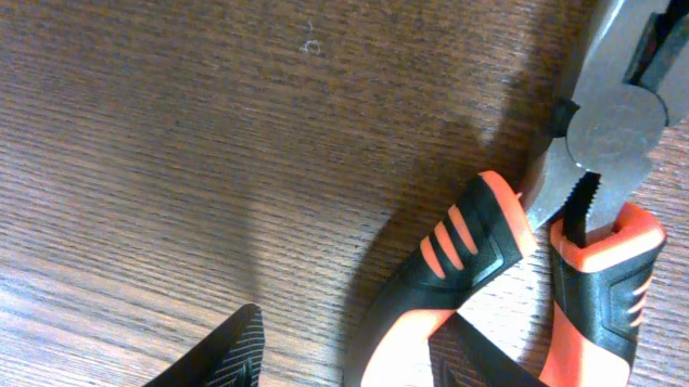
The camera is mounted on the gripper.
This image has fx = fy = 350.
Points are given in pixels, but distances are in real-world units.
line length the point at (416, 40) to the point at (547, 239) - 2.3 inches.
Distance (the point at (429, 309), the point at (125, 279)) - 3.6 inches.
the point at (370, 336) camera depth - 3.5 inches.
